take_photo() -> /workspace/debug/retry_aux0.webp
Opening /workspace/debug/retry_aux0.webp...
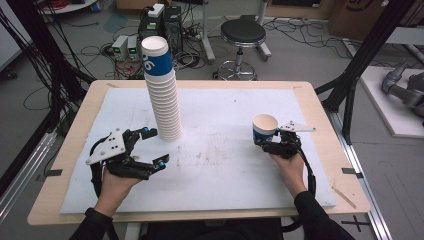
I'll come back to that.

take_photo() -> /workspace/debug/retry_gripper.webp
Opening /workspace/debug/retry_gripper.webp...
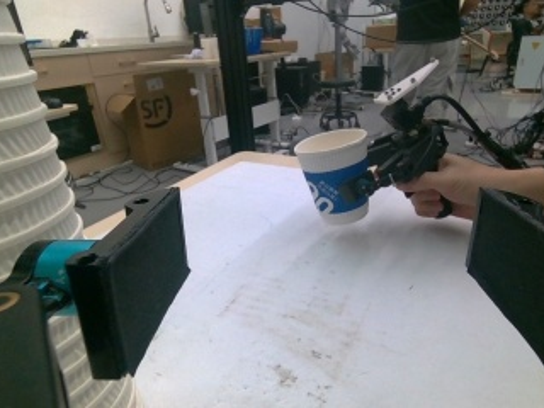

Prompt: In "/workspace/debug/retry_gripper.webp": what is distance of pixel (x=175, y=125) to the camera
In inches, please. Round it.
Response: approx. 107 inches

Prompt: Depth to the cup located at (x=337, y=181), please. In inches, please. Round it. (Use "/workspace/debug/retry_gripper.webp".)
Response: approx. 15 inches

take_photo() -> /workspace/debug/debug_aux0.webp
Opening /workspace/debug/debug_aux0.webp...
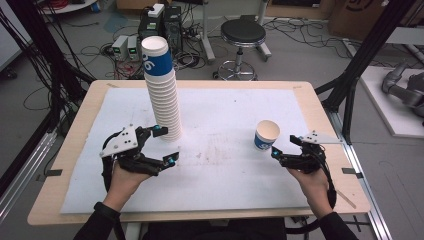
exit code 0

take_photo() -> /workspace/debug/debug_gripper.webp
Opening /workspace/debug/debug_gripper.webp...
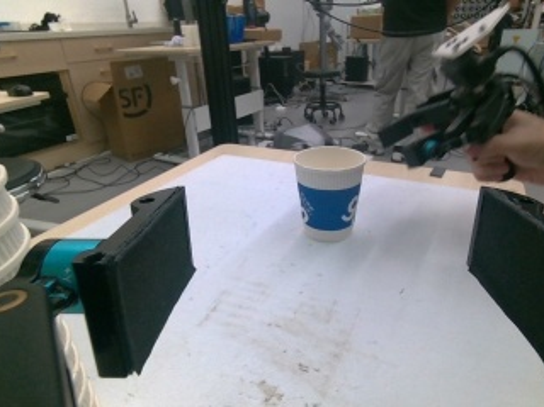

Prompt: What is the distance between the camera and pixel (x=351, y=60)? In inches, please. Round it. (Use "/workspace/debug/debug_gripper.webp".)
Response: approx. 173 inches

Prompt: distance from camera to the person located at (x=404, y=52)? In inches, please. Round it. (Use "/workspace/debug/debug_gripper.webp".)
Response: approx. 82 inches

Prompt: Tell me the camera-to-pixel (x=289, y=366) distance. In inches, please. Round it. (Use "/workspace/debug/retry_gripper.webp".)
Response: approx. 11 inches

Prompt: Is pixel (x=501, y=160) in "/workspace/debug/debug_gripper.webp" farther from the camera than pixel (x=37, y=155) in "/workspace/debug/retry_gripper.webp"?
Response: yep

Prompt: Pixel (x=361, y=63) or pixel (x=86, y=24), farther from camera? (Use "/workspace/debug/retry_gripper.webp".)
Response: pixel (x=361, y=63)

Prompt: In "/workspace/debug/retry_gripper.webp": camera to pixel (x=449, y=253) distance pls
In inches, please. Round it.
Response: approx. 16 inches

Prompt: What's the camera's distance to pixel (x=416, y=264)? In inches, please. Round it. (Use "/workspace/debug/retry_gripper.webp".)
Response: approx. 15 inches

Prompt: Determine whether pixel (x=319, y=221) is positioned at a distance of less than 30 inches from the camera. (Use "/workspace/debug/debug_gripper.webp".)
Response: yep

